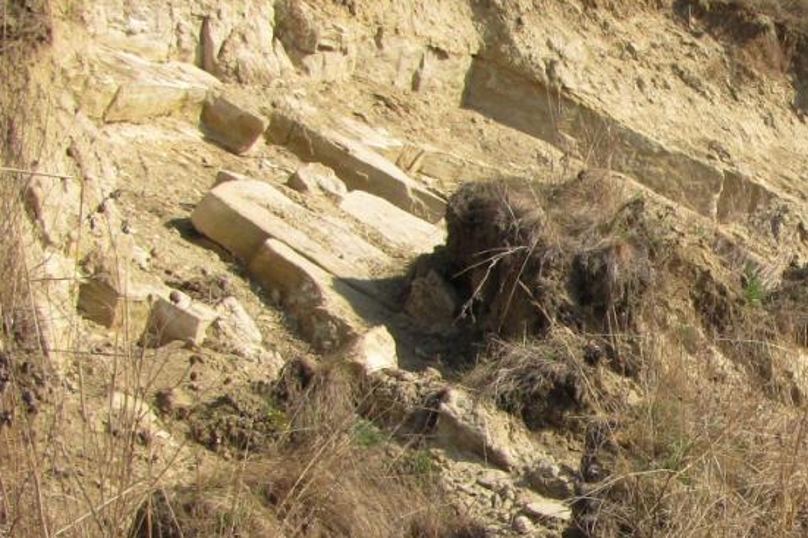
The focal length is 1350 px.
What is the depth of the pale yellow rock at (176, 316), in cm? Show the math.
Endpoints: (146, 319), (215, 319)
Real size ~ 30.6 cm
Size in pixels = 215 - 146 = 69 px
Distance = focal length * real size / size in pixels = 1350 * 30.6 / 69 = 598.7 cm
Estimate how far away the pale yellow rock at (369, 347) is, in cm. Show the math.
Endpoints: (339, 353), (397, 353)
Real size ~ 26.3 cm
Size in pixels = 397 - 339 = 58 px
Distance = focal length * real size / size in pixels = 1350 * 26.3 / 58 = 612.2 cm
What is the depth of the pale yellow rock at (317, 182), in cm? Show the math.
Endpoints: (288, 178), (348, 192)
Real size ~ 33.4 cm
Size in pixels = sqrt((348 - 288)**2 + (192 - 178)**2) = 62 px
Distance = focal length * real size / size in pixels = 1350 * 33.4 / 62 = 727.3 cm
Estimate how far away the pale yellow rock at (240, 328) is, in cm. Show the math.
Endpoints: (216, 304), (257, 358)
Real size ~ 31.0 cm
Size in pixels = sqrt((257 - 216)**2 + (358 - 304)**2) = 68 px
Distance = focal length * real size / size in pixels = 1350 * 31.0 / 68 = 615.4 cm
